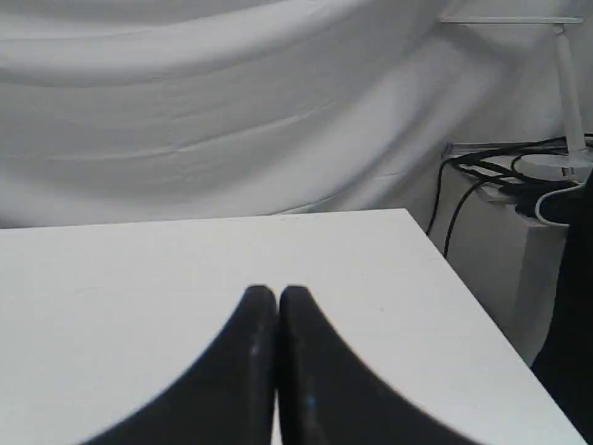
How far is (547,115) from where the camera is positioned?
1.267 meters

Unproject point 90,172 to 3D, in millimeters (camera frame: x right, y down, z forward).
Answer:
(-400, -96, 1079)

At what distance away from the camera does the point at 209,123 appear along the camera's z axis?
105.9 centimetres

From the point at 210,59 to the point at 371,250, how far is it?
0.556 meters

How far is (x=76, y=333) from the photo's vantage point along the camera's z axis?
46.4 centimetres

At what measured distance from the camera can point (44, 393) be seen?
406 millimetres

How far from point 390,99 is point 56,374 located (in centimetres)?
90.0

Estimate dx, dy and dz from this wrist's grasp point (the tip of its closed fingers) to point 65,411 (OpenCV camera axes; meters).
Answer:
(-0.155, 0.106, 0.269)

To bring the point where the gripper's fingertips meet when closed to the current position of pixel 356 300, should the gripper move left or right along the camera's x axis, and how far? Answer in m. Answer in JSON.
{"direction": "right", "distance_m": 0.056}

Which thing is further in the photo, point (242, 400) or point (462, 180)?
point (462, 180)

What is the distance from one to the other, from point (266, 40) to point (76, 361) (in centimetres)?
69.3

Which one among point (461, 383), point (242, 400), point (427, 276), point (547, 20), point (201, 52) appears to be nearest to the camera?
point (242, 400)

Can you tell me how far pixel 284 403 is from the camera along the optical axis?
98mm

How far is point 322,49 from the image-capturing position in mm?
1026

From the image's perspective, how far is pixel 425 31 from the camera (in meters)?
1.116

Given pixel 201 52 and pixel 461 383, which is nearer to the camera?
pixel 461 383

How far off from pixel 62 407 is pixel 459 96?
1.045 meters

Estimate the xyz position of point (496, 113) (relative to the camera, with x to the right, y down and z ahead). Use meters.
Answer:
(0.440, -0.241, 1.250)

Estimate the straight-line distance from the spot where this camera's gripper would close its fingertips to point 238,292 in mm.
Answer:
388

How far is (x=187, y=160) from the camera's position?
1.102m

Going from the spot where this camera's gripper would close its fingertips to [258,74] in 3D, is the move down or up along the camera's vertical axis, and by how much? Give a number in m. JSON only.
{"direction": "up", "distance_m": 0.294}

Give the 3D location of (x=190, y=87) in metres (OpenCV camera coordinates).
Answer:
(-0.192, -0.245, 1.003)

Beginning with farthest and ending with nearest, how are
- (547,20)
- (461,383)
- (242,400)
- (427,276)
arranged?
1. (547,20)
2. (427,276)
3. (461,383)
4. (242,400)

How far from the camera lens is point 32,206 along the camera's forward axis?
1089mm

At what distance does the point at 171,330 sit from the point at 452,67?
93.1 cm

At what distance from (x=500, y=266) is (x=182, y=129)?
0.641 metres

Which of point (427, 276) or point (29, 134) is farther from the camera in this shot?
point (29, 134)
